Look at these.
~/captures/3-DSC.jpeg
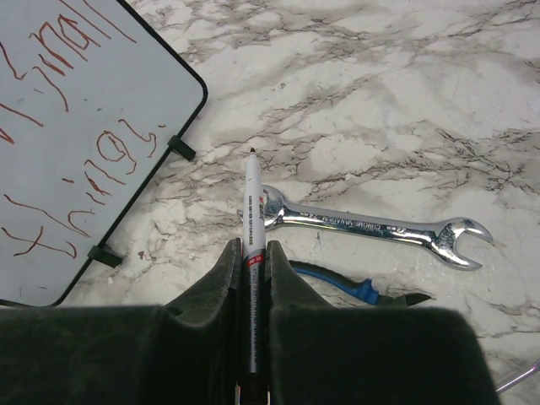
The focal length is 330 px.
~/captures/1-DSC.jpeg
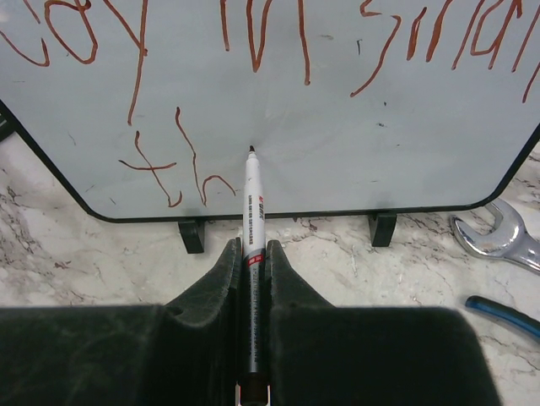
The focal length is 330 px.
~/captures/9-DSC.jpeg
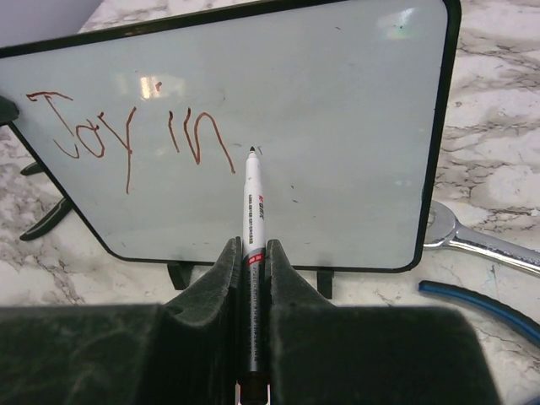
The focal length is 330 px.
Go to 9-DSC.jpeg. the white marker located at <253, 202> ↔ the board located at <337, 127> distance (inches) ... 2.9
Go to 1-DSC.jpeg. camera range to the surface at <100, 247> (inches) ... 10.8
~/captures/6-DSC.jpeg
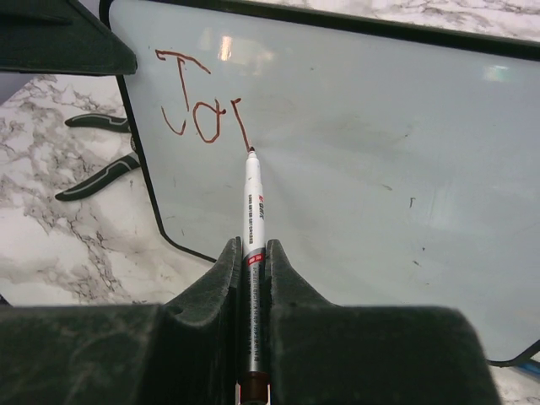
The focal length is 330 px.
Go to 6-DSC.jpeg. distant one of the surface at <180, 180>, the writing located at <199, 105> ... surface at <180, 180>
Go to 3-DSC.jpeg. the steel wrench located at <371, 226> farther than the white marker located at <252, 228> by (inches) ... 6.0
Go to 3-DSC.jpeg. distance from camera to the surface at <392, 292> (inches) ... 11.1
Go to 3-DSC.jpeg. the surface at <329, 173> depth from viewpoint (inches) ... 12.9
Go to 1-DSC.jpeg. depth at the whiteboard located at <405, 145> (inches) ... 7.3
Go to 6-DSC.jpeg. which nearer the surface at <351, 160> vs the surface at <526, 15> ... surface at <351, 160>
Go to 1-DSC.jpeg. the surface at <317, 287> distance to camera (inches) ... 9.8
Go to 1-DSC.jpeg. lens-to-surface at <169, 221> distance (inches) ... 10.0
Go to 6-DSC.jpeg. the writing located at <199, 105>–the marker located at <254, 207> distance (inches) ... 3.3
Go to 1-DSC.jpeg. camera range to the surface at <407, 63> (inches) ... 5.8
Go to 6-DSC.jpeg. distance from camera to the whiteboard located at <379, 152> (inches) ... 6.9
